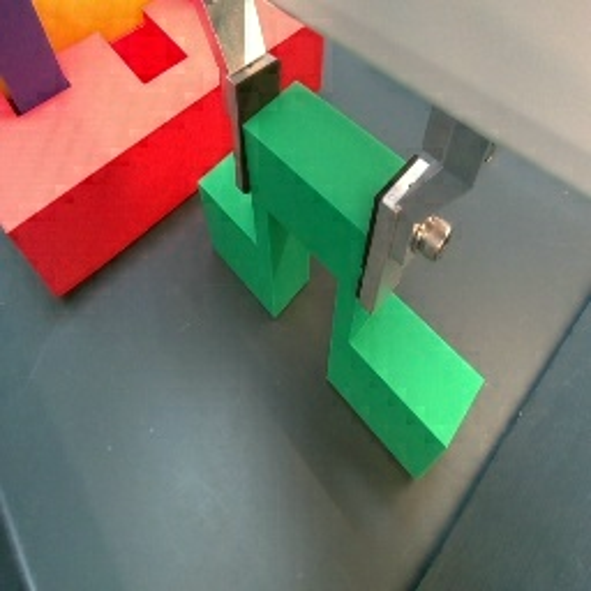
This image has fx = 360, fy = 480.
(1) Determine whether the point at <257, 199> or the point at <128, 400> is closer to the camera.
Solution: point at <257, 199>
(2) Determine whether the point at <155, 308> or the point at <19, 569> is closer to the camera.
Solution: point at <19, 569>
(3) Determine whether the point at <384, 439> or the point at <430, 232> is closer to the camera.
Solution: point at <430, 232>
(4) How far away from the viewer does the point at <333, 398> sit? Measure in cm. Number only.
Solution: 19.9
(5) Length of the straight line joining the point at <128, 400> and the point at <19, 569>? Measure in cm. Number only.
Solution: 7.1
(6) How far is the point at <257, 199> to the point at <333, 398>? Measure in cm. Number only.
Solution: 9.0
